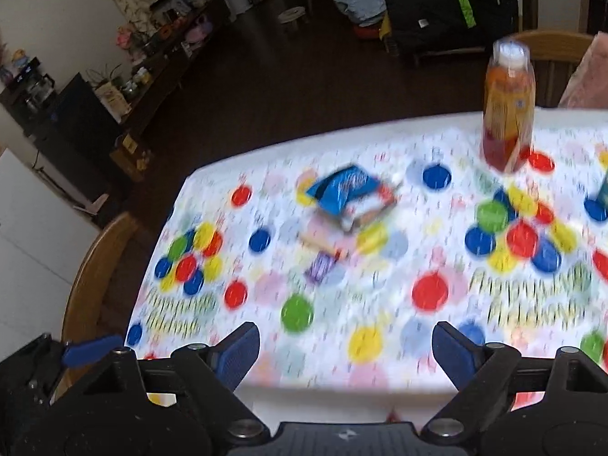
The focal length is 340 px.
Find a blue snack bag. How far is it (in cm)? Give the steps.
Position in the image: (348, 184)
Edges: (319, 205), (365, 172)
Span in pixels = sqrt((365 - 319)**2 + (205 - 172)**2) = 57 px
True span ~ 7.4 cm
Distance = focal length * true span / span in pixels = 340 * 7.4 / 57 = 44.1 cm
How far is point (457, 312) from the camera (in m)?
0.37
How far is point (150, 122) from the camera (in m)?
2.49
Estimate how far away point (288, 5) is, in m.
3.18
